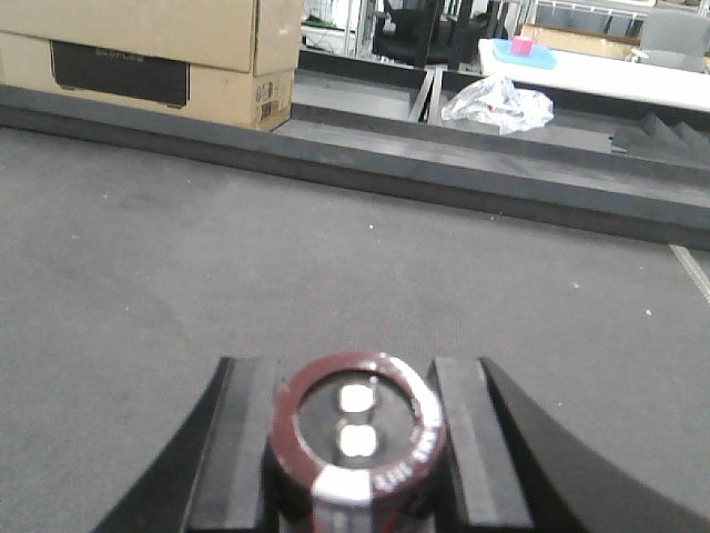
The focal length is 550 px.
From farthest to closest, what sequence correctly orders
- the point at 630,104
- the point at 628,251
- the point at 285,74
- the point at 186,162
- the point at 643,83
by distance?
the point at 643,83 → the point at 630,104 → the point at 285,74 → the point at 186,162 → the point at 628,251

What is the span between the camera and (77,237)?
735mm

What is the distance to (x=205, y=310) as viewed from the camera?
644mm

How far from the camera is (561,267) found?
2.653ft

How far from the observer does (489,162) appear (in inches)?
43.37

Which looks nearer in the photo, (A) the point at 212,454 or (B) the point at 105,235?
(A) the point at 212,454

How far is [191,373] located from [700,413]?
1.775 ft

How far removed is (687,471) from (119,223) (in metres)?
0.736

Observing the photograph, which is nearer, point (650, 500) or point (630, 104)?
point (650, 500)

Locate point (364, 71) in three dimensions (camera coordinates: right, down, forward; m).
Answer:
(0.040, -0.571, 1.780)

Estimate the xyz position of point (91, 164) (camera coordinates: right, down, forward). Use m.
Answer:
(-0.427, -0.136, 0.909)

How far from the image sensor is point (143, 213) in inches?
31.64

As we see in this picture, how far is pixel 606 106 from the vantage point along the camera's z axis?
71.30 inches

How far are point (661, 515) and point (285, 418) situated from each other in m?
0.054

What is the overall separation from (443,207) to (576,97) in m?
1.156

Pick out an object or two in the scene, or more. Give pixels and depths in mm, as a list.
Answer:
- blue tray (544,60): 2123 mm
- cylindrical capacitor (357,433): 88 mm

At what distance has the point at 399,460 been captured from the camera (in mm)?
84

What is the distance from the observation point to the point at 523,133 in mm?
1528
